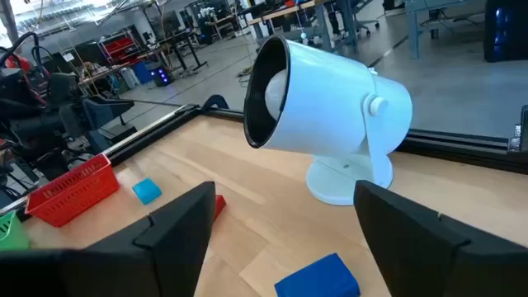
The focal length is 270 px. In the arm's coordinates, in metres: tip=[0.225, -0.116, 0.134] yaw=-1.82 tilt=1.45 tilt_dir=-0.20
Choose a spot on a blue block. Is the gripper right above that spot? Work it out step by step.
Blue block: pixel (147, 190)
Going straight down, the gripper lands: below the image
Error right in the image ≈ -0.274 m
Error up in the image ≈ 0.282 m
Image right, in the arm's axes = (cos(yaw), sin(yaw)) = (cos(-1.82), sin(-1.82)) = (-0.247, -0.969)
Image up, in the arm's axes = (-sin(yaw), cos(yaw)) = (0.969, -0.247)
Move = error right × image right + error up × image up = -0.274 × (-0.247, -0.969) + 0.282 × (0.969, -0.247) = (0.341, 0.196) m
New position = tip + move = (0.225, -0.116) + (0.341, 0.196) = (0.566, 0.080) m
Length of the move = √(0.341² + 0.196²) = 0.393 m
Lined up (within 0.02 m)? 0.393 ≥ 0.02, so no
